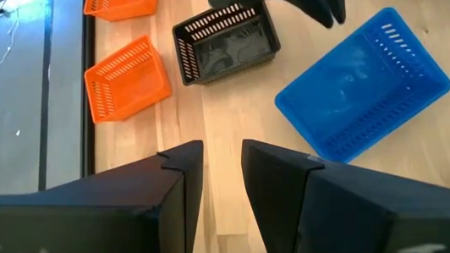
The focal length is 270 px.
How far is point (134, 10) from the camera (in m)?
0.559
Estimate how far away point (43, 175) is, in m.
1.949
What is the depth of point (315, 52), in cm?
42.1
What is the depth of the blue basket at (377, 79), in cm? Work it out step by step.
Actual span ≈ 12.4 cm
Edges: (331, 52), (392, 130)
Span in the image = √((392 - 331)² + (130 - 52)²) = 99 px
Distance = focal length × actual span / span in the image = 270 × 12.4 / 99 = 33.8 cm
